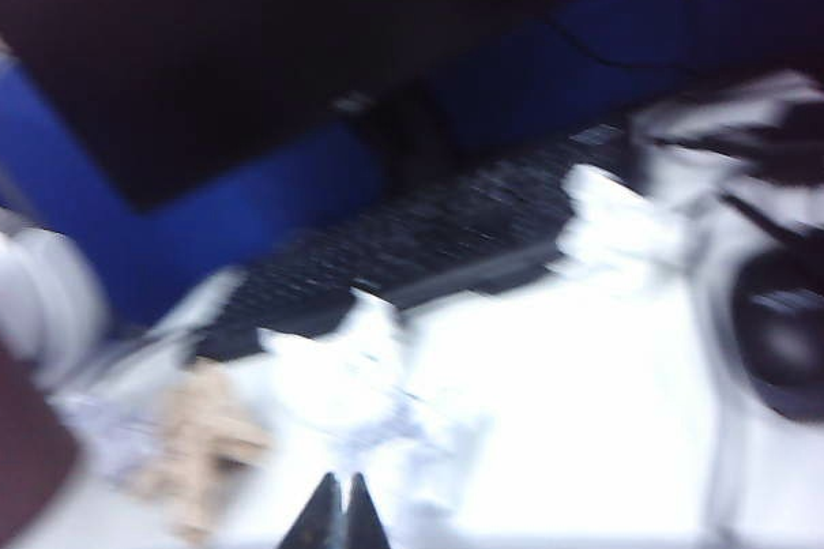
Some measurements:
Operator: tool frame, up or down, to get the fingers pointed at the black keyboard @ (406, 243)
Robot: down
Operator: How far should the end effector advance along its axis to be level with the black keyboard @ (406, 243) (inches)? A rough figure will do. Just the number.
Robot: 15
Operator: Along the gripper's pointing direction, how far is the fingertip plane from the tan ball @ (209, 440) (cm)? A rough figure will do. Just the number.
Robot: 19
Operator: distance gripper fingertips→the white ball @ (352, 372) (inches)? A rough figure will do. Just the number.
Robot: 9
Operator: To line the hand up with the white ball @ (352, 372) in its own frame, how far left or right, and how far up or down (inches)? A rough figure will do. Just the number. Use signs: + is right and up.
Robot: (-1, -6)
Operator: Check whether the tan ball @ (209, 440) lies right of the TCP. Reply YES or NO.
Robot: NO.
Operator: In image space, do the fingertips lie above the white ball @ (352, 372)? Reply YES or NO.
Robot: NO.
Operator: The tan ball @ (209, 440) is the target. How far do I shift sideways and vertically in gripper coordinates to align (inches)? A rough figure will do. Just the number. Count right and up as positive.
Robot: (-4, -9)
